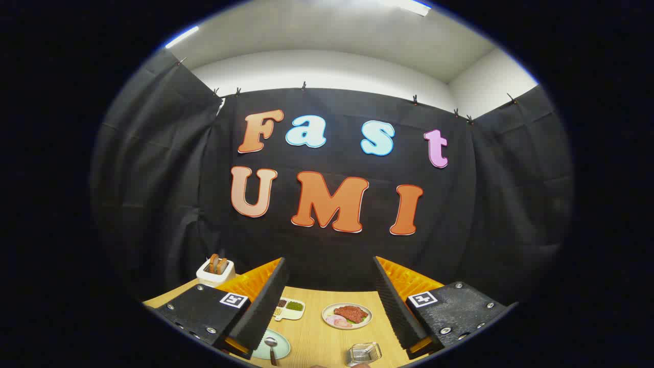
The point at <291, 73> and the white toaster at <216, 270> differ in depth, and the closer of them is the white toaster at <216, 270>.
The point at <291, 220> has a depth from the camera of 845 mm.
The depth of the point at <285, 164> is 878 mm.
